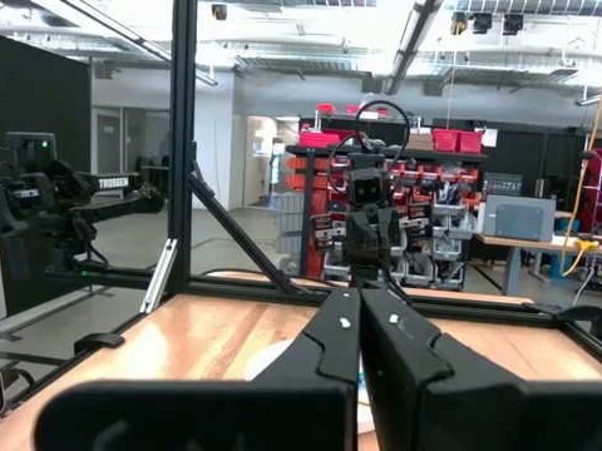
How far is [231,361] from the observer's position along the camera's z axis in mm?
537

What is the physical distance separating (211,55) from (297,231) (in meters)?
3.034

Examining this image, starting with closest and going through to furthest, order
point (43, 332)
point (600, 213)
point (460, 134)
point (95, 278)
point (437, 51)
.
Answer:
1. point (95, 278)
2. point (460, 134)
3. point (43, 332)
4. point (600, 213)
5. point (437, 51)

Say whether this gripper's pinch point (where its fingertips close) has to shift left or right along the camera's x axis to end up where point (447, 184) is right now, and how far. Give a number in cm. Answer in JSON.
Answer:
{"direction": "right", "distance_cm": 74.6}

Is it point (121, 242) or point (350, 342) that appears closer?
point (350, 342)

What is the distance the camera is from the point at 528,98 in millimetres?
4296

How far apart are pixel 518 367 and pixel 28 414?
0.591 metres

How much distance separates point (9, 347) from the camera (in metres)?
2.318

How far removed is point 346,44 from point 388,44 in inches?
17.44

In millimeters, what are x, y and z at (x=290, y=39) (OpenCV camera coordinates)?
(-108, -1982, 4367)

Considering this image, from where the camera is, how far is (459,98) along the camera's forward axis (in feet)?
14.447

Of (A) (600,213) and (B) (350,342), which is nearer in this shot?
(B) (350,342)

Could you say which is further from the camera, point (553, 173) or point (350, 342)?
point (553, 173)

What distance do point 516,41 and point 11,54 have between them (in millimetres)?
4151

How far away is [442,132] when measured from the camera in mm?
2067

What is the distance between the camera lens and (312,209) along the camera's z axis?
2585 mm

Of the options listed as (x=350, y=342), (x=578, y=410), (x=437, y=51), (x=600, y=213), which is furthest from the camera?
(x=437, y=51)

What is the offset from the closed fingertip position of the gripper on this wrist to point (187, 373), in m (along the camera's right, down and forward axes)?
(-0.152, 0.160, 0.391)

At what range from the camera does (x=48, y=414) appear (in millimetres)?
38

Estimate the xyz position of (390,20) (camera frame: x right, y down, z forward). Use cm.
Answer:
(87.9, -200.4, 395.7)

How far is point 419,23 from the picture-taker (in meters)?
3.550

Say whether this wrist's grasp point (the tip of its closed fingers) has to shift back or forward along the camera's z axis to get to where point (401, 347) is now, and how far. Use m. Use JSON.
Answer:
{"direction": "back", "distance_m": 0.039}

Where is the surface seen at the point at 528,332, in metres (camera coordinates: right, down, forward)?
(0.391, 0.184, 0.681)

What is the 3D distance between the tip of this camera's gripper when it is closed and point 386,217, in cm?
49.6

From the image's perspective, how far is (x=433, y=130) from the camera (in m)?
2.080

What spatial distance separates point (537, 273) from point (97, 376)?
390.2 centimetres

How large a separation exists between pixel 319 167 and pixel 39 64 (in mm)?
1795
